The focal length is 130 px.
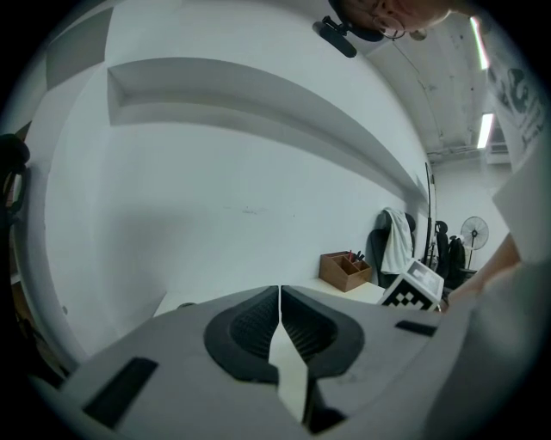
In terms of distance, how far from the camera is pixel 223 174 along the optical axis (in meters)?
0.394

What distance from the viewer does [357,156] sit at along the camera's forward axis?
67.9 centimetres

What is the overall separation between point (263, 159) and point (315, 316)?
18.78 inches

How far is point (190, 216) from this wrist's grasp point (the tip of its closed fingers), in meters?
0.375

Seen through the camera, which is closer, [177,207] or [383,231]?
[177,207]

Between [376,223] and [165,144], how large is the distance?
1.216m

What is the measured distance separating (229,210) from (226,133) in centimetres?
27.3

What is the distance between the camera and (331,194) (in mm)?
591

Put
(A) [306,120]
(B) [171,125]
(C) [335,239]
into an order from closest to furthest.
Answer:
(B) [171,125], (A) [306,120], (C) [335,239]

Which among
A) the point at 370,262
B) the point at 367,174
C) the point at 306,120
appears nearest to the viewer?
the point at 306,120

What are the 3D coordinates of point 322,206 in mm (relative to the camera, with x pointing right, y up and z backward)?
(207, 58, -568)

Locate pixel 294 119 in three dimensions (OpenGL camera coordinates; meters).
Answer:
(0.076, 0.444, -0.486)

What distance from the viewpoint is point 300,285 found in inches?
20.24

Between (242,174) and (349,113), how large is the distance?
20.12 inches

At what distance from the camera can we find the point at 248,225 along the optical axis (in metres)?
0.437

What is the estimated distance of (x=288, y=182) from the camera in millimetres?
492

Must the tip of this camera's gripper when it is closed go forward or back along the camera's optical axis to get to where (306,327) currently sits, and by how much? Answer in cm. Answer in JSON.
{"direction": "back", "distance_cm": 4.0}

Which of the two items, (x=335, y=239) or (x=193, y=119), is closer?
(x=193, y=119)

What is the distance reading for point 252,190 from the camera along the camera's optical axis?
0.437m

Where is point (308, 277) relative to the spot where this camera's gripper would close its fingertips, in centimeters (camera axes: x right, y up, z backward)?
(13.9, -21.5, -45.3)

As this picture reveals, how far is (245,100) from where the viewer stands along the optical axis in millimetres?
394

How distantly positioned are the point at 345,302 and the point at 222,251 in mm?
405

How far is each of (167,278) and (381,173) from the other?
1397mm

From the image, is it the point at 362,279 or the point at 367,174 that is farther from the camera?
the point at 367,174

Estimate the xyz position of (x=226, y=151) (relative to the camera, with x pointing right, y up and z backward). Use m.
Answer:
(-0.168, 0.229, -0.392)

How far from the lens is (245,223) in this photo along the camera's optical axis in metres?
0.433

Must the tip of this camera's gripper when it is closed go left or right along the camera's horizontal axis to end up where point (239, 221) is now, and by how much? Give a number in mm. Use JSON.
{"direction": "left", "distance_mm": 132}
